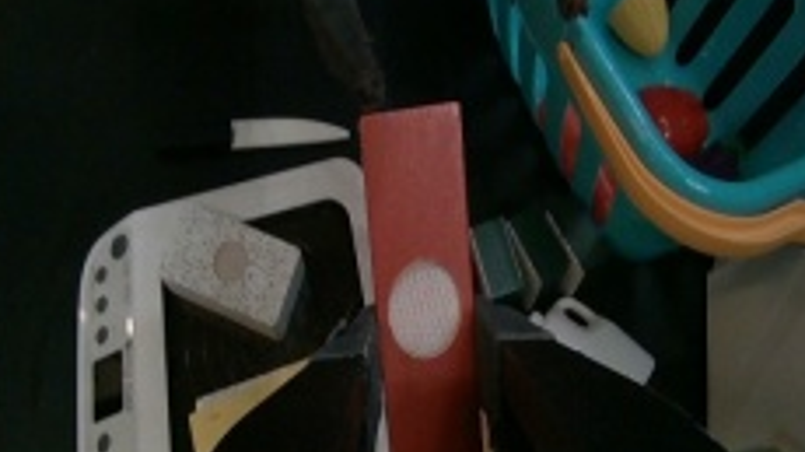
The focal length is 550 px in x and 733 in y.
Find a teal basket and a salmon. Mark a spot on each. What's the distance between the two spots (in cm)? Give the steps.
Teal basket: pixel (705, 29), depth: about 36.9 cm
Salmon: pixel (418, 292), depth: about 13.2 cm
Difference across the image: about 23.6 cm
Depth difference = 36.9 - 13.2 = 23.7 cm
Straight-line distance = sqrt(difference across the image^2 + depth difference^2) = sqrt(23.6^2 + 23.7^2) = 33.4 cm
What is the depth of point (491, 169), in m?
0.381
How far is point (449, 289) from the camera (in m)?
0.132
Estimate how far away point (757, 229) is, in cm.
22.4
